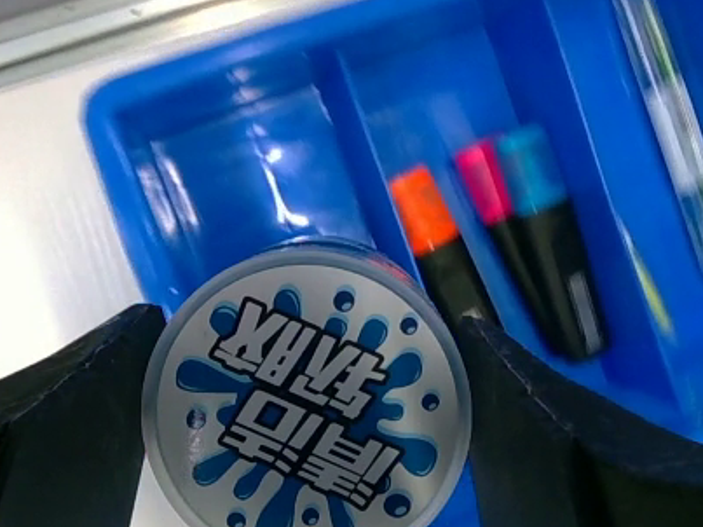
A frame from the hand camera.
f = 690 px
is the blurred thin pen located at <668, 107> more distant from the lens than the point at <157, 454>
Yep
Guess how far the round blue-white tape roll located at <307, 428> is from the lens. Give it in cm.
12.8 cm
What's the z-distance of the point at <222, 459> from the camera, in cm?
12.8 cm
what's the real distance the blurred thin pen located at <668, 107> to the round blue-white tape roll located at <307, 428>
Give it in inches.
10.5 in
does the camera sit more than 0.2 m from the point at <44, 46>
Yep
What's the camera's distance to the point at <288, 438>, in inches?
5.1 in
